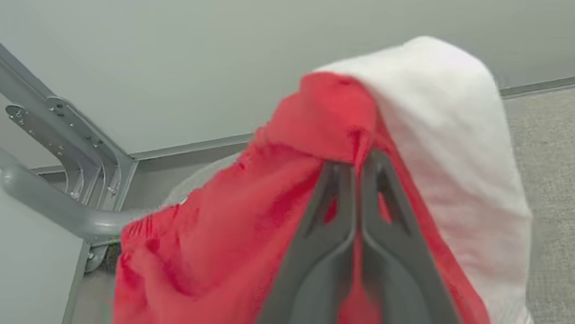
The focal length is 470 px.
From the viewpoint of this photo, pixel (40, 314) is 25.7 in away.
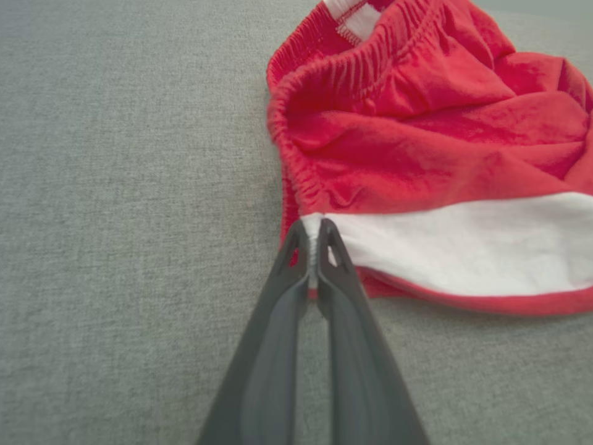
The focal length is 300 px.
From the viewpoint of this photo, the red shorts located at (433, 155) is 4.9 in away.
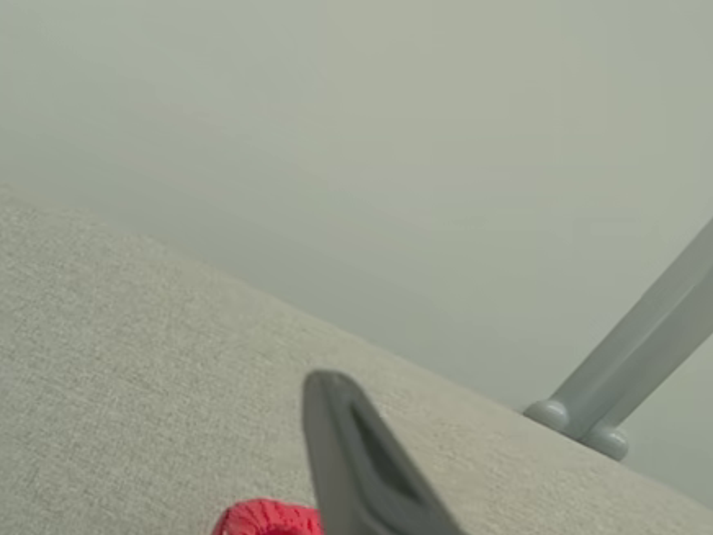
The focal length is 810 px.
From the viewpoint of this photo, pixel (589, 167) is 30.3 in away.
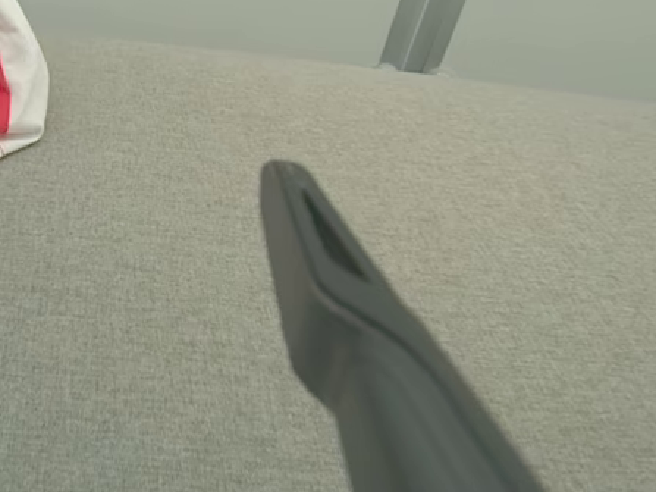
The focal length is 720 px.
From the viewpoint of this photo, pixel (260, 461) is 9.8 in away.
